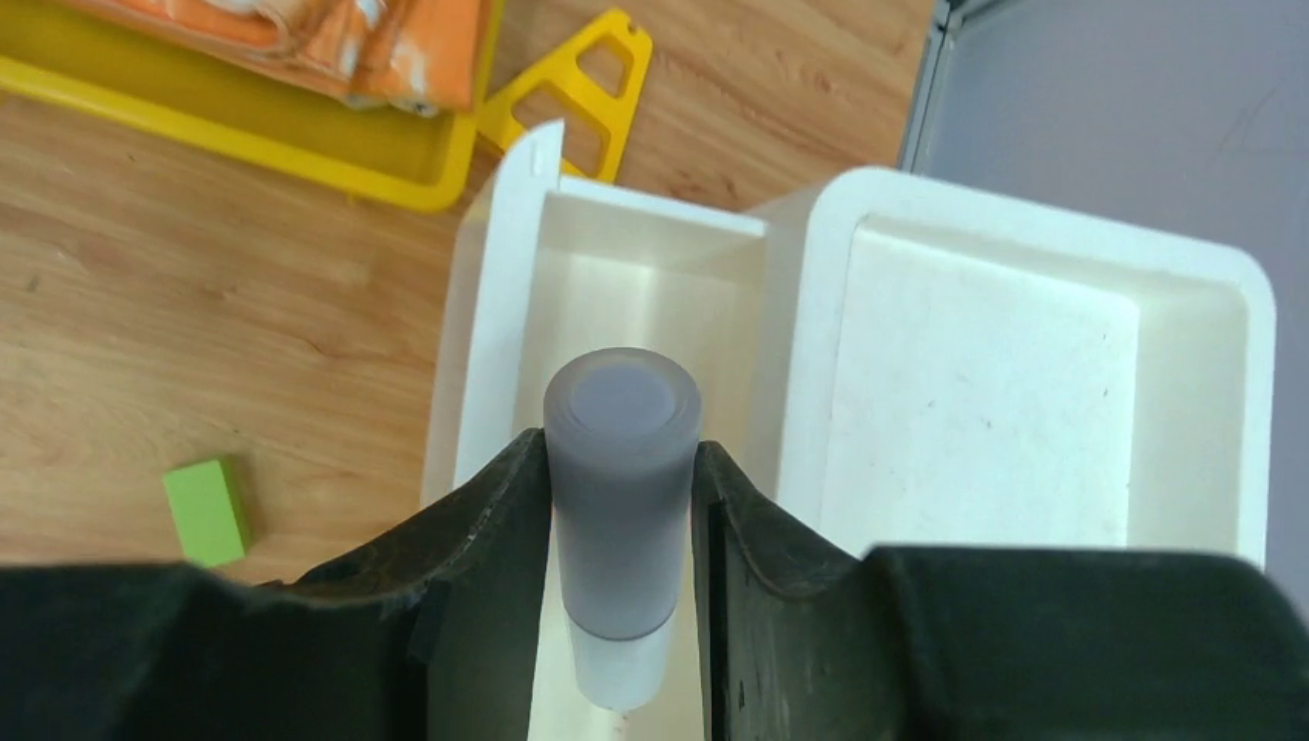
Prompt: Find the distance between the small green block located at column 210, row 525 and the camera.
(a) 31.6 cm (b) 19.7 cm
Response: a

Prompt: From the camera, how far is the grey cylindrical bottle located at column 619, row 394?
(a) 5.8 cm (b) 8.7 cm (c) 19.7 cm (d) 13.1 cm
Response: d

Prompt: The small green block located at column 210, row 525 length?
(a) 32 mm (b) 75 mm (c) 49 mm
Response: c

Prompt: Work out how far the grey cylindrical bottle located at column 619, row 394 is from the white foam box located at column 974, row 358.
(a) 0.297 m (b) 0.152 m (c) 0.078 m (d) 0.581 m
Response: b

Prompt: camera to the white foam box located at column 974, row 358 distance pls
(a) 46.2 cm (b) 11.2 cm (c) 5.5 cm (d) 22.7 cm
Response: d

